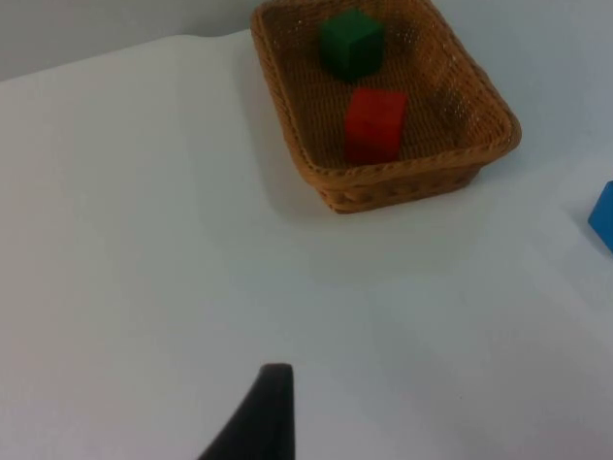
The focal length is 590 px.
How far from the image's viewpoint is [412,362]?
43.5 centimetres

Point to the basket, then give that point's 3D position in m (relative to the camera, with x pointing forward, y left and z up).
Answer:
(385, 180), at (0.483, -0.064, 0.040)

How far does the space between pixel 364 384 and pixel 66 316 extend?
236 mm

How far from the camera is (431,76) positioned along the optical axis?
0.62 meters

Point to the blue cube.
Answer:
(607, 217)

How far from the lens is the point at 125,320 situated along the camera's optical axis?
0.46 metres

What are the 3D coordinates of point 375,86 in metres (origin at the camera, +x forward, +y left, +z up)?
(0.638, -0.074, 0.153)

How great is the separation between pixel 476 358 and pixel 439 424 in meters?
0.06

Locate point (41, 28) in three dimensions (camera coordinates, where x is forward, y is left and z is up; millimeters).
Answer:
(656, 287, 218)

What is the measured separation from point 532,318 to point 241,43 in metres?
0.47

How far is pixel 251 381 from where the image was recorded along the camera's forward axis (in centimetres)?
42.8

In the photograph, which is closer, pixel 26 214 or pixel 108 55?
pixel 26 214

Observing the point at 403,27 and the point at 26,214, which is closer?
the point at 26,214

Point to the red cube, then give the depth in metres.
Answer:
(374,123), 0.518 metres

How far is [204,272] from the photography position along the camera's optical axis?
1.621ft

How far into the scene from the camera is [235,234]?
1.708 ft

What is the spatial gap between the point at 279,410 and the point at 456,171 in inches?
17.08

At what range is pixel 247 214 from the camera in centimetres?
53.6

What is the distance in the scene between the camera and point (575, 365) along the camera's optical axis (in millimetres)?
432

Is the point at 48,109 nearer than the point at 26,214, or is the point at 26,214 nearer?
the point at 26,214
